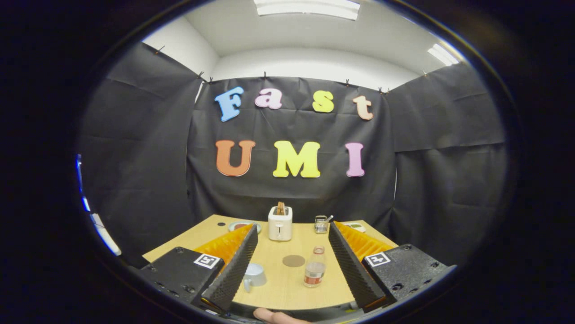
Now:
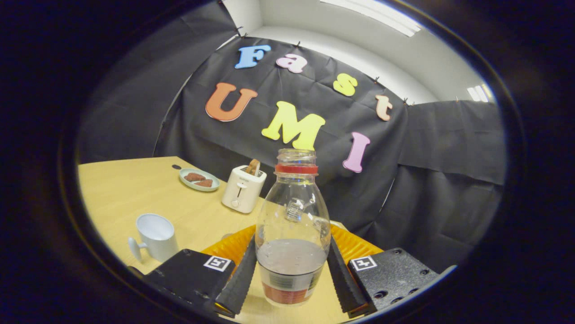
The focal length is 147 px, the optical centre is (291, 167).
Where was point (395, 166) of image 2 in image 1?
[393, 155]
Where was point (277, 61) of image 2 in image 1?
[256, 102]
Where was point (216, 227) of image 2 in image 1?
[279, 256]
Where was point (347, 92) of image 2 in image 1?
[328, 109]
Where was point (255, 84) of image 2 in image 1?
[248, 133]
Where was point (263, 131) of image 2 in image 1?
[274, 173]
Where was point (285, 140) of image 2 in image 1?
[294, 174]
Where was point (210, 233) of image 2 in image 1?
[275, 260]
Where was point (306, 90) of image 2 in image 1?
[292, 122]
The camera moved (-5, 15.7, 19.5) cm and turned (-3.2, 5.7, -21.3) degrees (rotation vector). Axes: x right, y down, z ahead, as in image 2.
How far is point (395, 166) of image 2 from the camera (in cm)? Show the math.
In image 1: (393, 155)
Lens distortion: too large to triangulate
Estimated depth ≈ 100.7 cm
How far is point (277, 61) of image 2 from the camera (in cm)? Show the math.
In image 1: (256, 102)
Lens distortion: too large to triangulate
Estimated depth ≈ 82.3 cm
